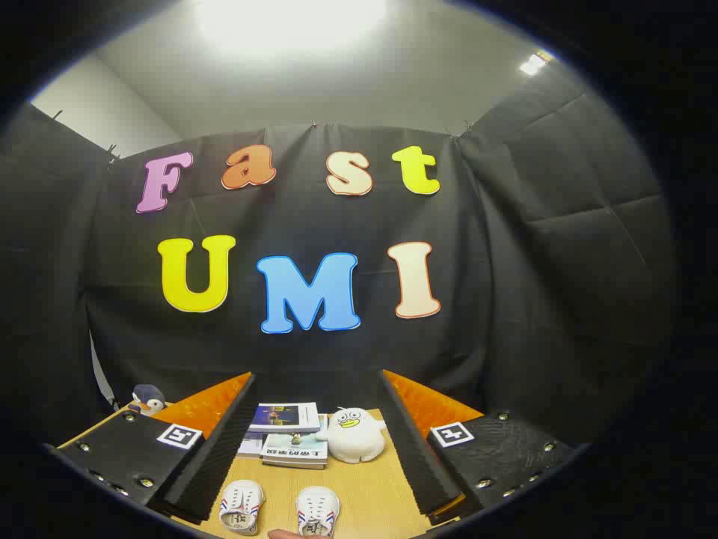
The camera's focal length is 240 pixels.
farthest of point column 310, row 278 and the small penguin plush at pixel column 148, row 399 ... Point column 310, row 278
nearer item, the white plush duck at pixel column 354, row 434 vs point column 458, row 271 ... The white plush duck at pixel column 354, row 434
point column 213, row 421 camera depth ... 2.9 inches
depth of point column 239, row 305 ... 30.8 inches
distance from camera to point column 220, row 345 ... 29.3 inches
